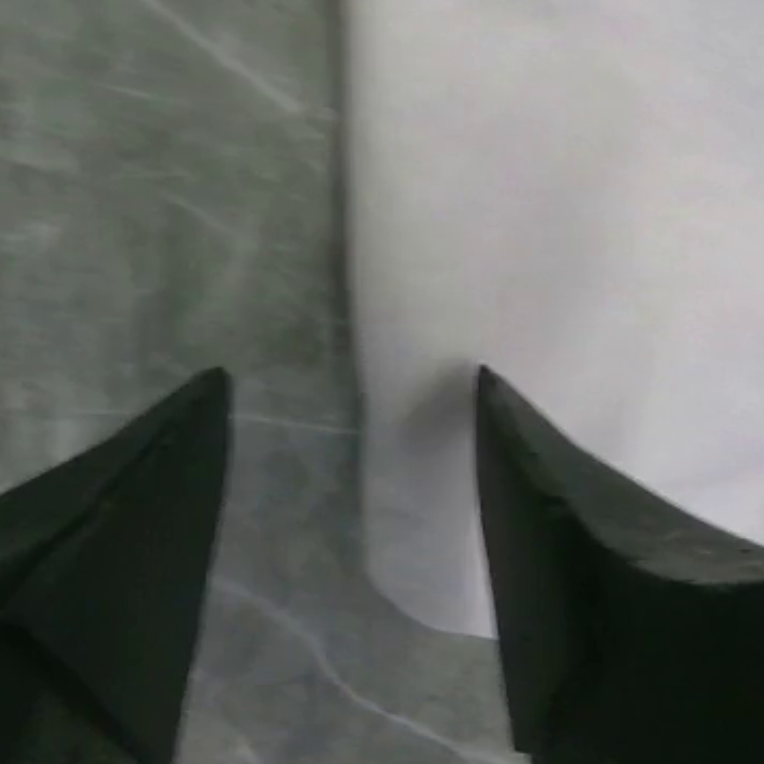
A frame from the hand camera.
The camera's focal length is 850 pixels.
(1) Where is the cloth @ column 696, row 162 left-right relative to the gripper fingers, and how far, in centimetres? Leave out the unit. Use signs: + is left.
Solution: -6
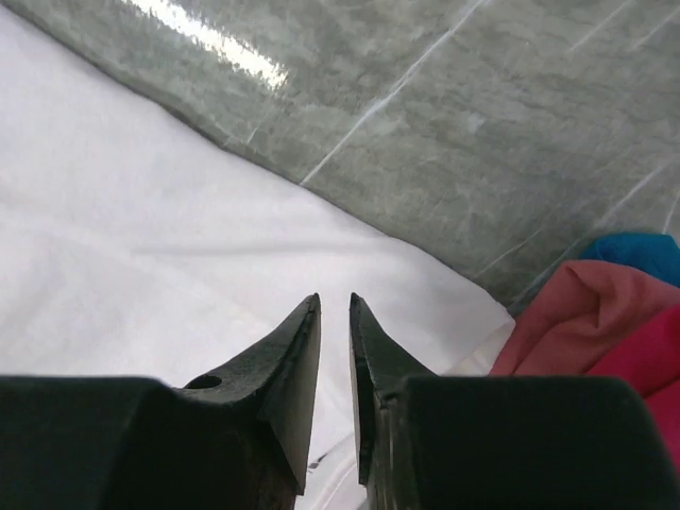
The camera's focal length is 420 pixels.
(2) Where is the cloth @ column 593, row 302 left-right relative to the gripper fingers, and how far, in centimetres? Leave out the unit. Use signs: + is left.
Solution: -11
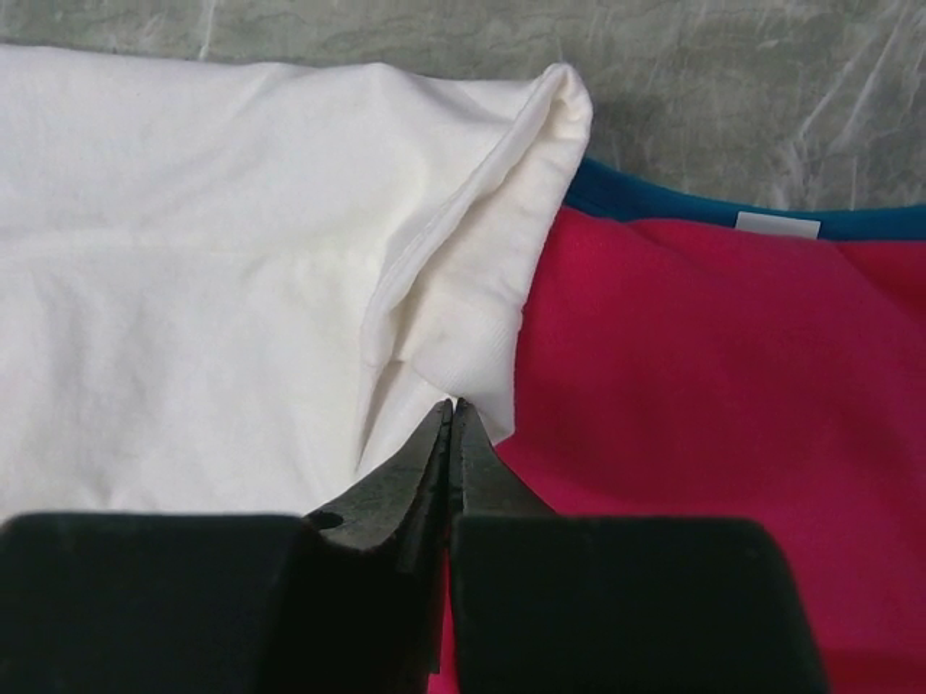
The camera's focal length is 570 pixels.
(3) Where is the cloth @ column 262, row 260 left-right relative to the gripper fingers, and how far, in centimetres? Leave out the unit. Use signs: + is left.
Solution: 8
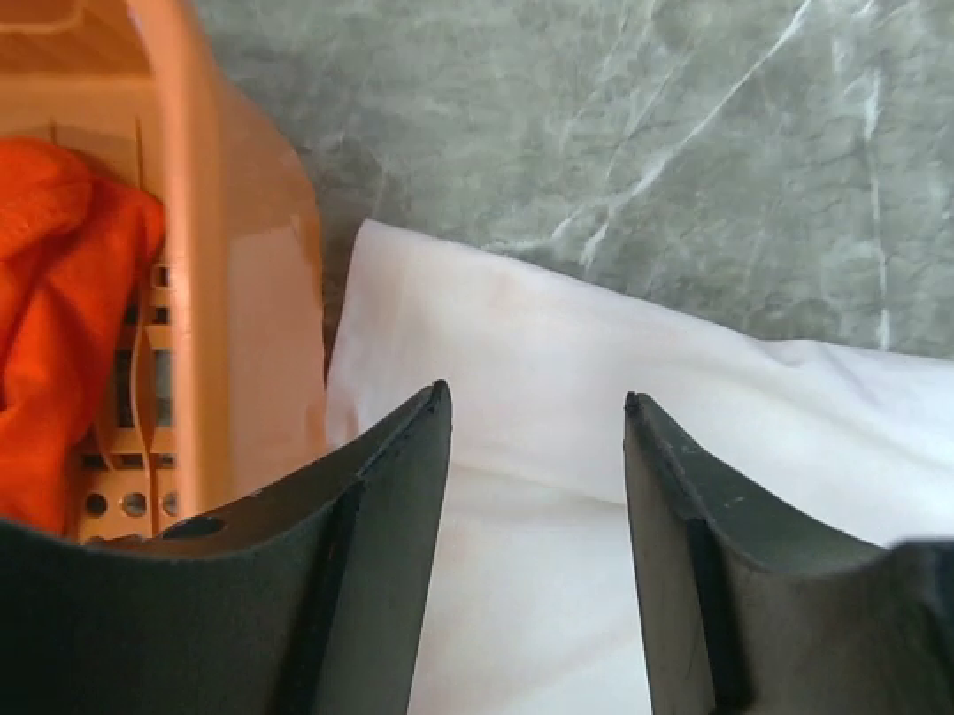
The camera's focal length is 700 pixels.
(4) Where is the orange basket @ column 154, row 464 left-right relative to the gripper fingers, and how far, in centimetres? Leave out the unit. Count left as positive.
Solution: 16
